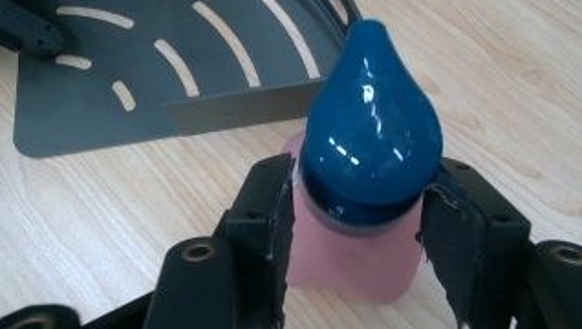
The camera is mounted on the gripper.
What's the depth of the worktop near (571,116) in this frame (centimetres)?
25.3cm.
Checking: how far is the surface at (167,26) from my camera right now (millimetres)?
282mm.
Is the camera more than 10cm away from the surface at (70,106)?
Yep.
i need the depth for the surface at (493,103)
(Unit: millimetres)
258mm.
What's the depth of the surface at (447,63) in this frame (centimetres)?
26.9cm.
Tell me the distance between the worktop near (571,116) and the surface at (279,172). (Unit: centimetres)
24.9cm.
